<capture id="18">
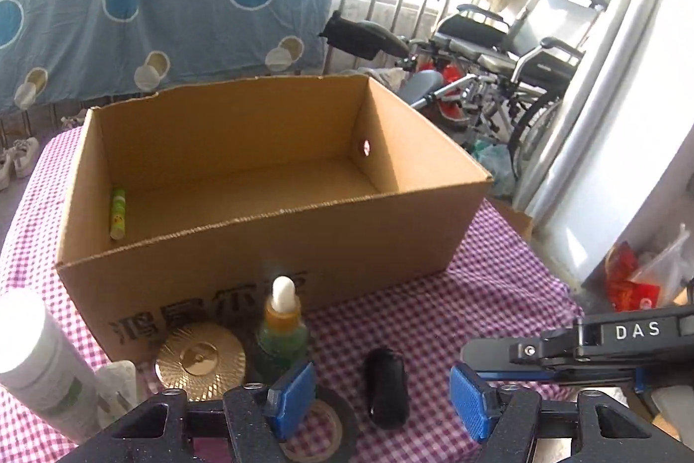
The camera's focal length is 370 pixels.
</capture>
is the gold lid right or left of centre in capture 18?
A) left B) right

A

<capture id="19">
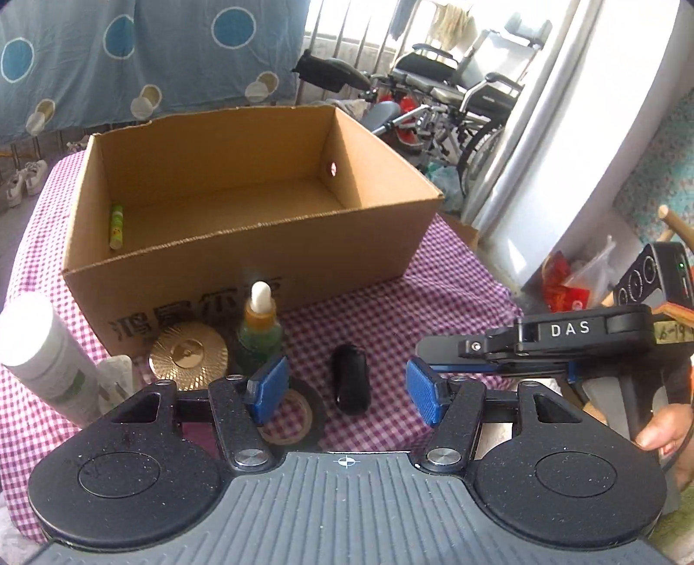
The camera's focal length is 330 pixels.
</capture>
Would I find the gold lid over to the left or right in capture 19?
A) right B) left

B

